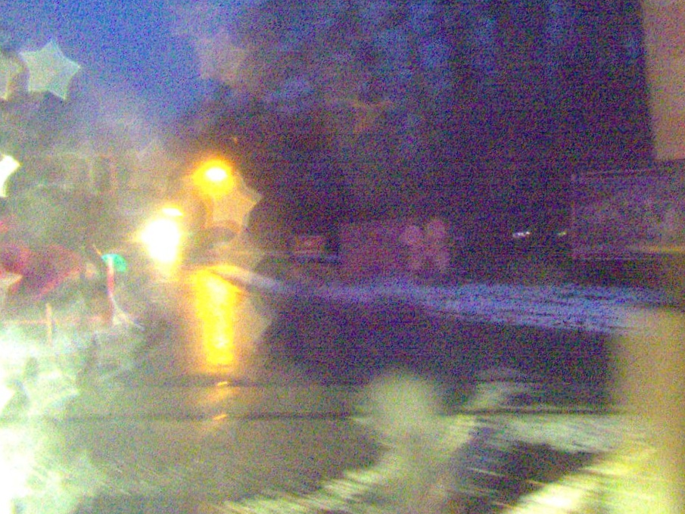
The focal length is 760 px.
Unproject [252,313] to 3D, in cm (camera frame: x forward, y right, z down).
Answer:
(1612, -195, 119)

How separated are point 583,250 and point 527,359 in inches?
374

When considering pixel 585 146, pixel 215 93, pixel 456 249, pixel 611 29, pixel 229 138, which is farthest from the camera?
pixel 229 138

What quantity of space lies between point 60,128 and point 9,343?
71605 mm

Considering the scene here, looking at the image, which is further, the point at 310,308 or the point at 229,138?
the point at 229,138

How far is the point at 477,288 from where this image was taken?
19.4 metres

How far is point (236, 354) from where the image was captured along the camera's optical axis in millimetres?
10405

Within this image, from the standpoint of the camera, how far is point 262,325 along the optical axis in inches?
559

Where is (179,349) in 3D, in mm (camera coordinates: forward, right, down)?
(10785, -2368, 1303)

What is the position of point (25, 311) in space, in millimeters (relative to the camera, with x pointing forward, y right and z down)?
(10255, -4443, 750)

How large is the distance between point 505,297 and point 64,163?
2711 inches

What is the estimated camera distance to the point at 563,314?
48.1ft

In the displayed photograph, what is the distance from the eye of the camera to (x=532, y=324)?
1377 centimetres

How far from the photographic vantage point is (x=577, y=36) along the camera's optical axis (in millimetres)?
3050

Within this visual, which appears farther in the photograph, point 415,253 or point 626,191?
point 415,253

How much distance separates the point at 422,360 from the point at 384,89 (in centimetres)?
3392

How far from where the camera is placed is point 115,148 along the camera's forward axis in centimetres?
1189

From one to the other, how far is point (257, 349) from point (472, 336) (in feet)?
11.8

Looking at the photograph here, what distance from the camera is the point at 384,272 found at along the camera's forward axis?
72.3 feet

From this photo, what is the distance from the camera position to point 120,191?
1208cm

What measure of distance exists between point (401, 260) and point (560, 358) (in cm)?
1191

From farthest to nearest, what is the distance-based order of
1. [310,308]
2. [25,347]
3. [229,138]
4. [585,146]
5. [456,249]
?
[229,138] → [585,146] → [456,249] → [310,308] → [25,347]

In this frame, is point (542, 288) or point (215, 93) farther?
point (215, 93)
